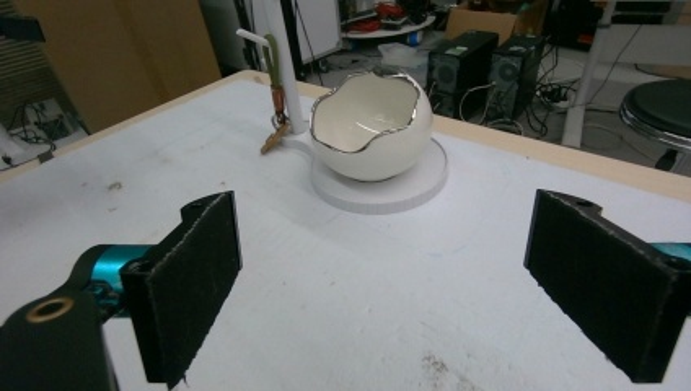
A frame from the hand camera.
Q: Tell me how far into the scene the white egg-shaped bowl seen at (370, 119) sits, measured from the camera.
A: The white egg-shaped bowl seen at (370, 119) sits 42.3 cm from the camera.
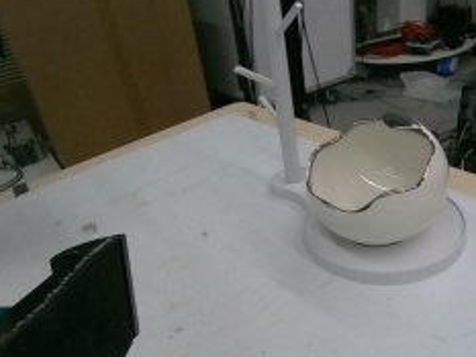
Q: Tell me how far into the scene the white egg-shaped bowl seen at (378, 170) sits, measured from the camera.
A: The white egg-shaped bowl seen at (378, 170) sits 46.3 cm from the camera.
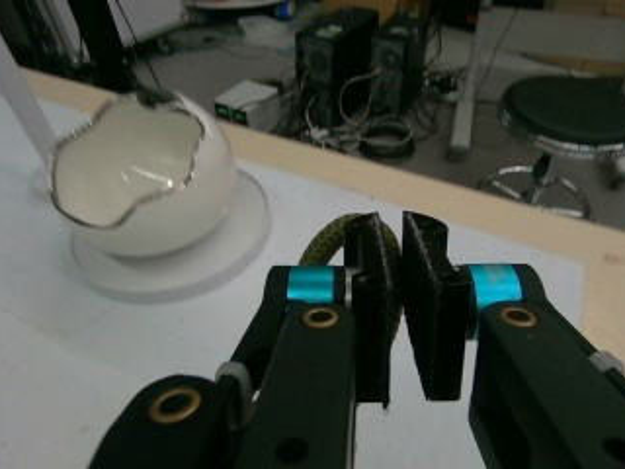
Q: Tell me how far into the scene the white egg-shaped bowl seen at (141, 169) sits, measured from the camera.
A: The white egg-shaped bowl seen at (141, 169) sits 35.5 cm from the camera.
